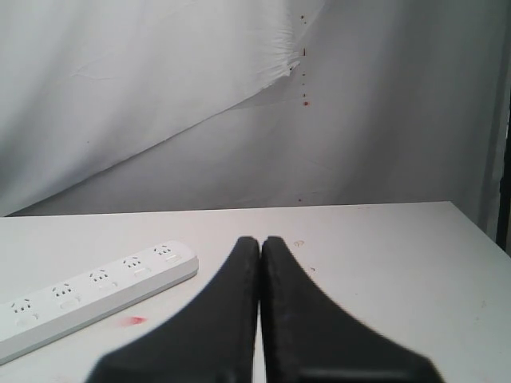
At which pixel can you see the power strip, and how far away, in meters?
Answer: (89,297), 0.445 metres
